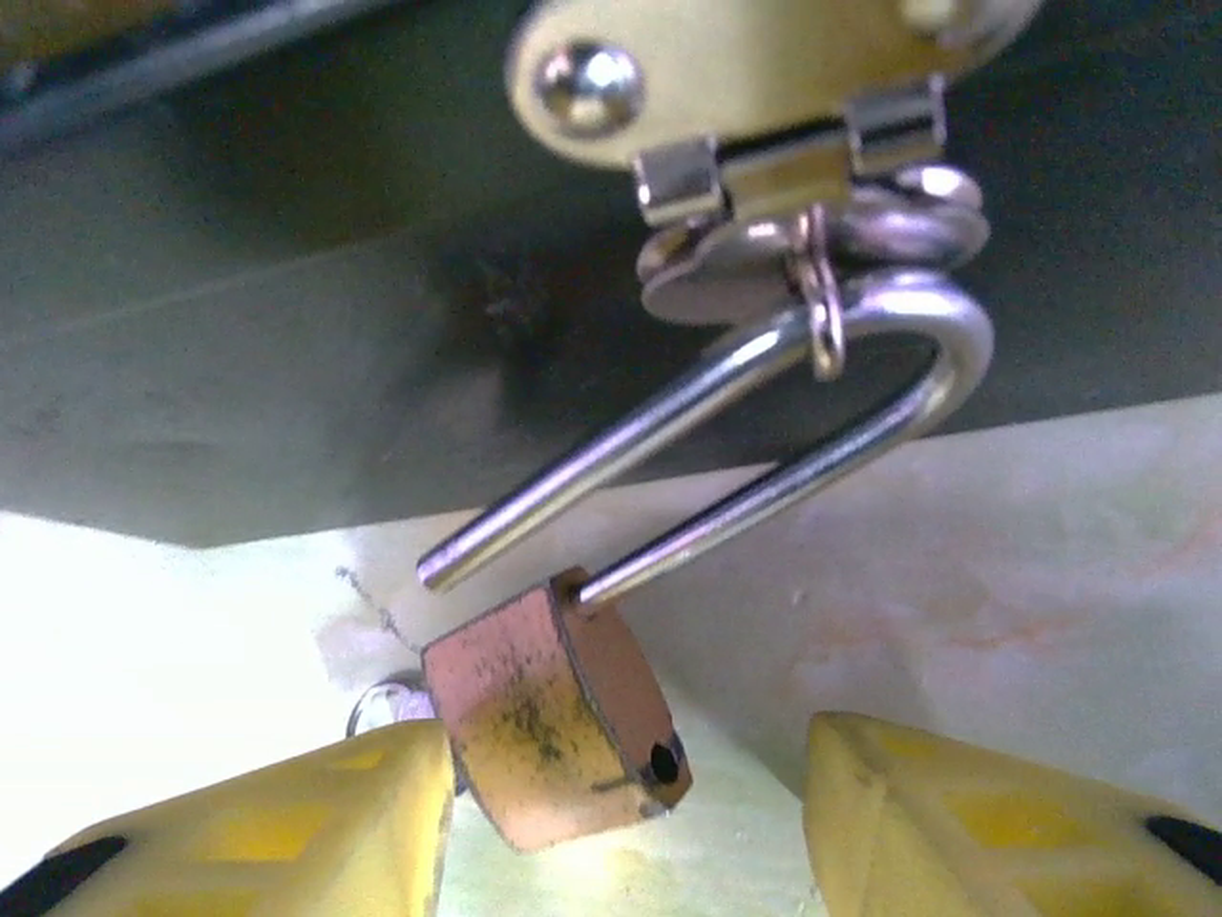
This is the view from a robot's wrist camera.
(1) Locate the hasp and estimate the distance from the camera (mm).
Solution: (783, 163), 41 mm
